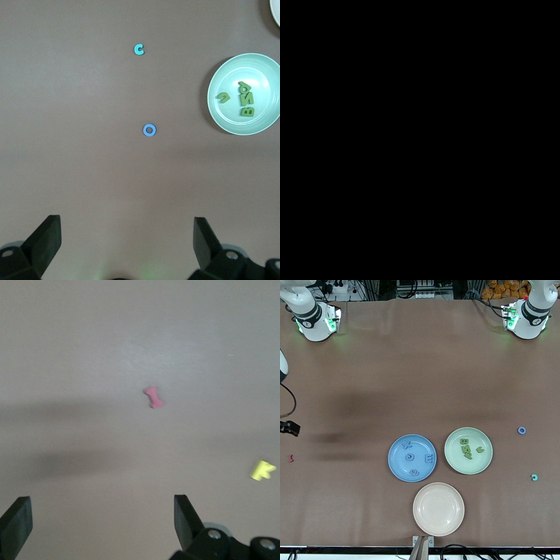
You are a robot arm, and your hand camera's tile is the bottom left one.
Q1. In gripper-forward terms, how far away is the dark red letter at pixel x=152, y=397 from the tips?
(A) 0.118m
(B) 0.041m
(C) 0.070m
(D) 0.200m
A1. D

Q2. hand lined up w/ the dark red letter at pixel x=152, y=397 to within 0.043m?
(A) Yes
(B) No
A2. B

